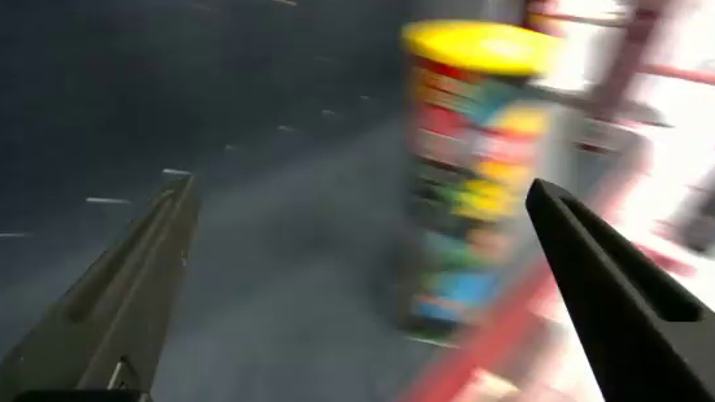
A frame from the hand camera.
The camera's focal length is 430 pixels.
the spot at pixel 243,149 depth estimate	19 in
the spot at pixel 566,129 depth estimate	23 in
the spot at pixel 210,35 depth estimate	16 in
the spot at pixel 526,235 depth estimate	16 in
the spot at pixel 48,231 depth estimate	14 in
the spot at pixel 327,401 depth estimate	11 in
